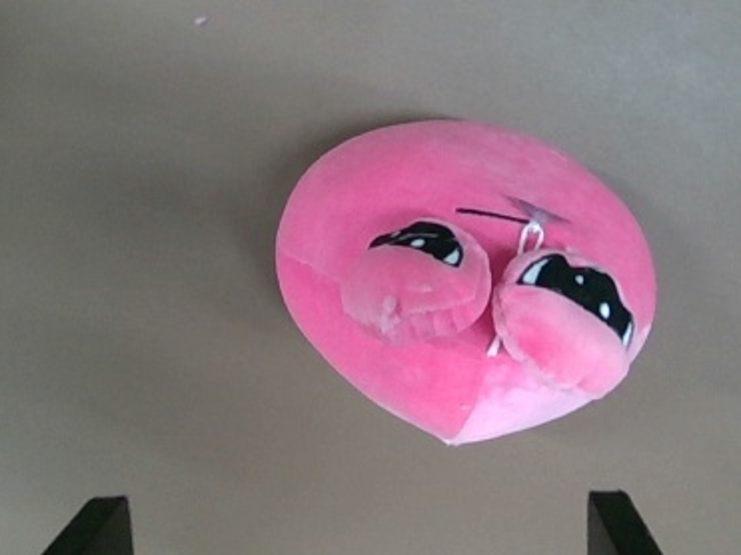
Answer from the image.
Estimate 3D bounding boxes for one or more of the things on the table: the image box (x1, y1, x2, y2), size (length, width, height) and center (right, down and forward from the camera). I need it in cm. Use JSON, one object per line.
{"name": "pink plush toy", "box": [276, 120, 655, 445], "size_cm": [15.3, 14.2, 19.6], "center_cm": [4.0, -0.7, 35.7]}

